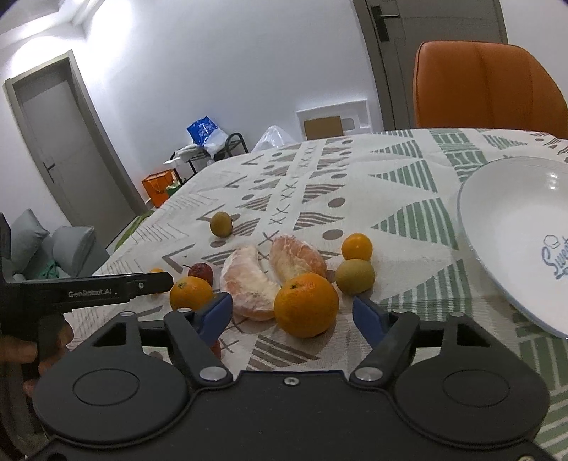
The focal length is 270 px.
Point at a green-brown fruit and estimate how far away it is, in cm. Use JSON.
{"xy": [222, 223], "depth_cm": 28.4}
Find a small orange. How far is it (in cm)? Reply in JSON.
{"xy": [306, 304], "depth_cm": 15.4}
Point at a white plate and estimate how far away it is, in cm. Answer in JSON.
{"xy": [513, 202], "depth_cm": 17.6}
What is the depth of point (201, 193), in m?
0.427
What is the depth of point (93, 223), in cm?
205.3
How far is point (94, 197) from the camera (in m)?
2.055
